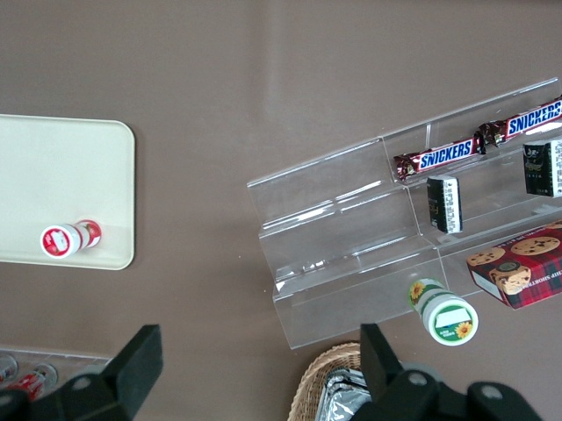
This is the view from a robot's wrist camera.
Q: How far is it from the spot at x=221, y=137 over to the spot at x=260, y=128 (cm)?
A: 6.6
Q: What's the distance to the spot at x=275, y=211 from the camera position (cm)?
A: 59.2
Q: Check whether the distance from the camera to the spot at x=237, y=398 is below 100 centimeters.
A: Yes.
